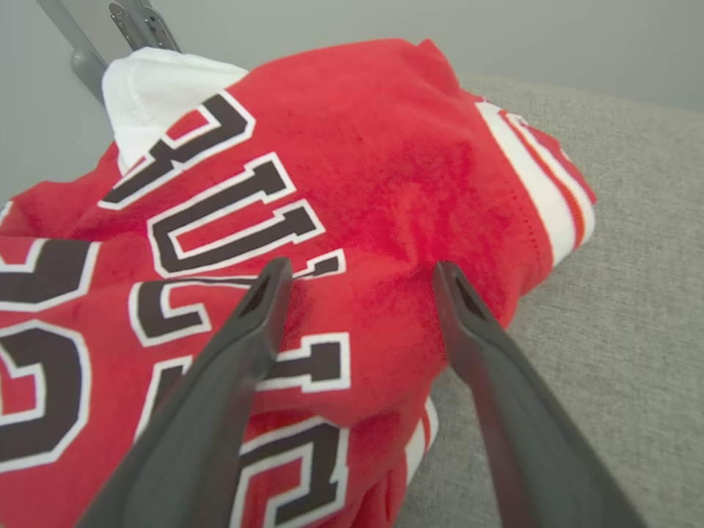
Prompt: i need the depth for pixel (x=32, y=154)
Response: 420 mm

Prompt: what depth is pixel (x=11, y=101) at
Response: 379 mm

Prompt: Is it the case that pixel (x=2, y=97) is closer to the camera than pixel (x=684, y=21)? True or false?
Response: false

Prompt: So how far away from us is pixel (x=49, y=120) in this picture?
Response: 425 mm

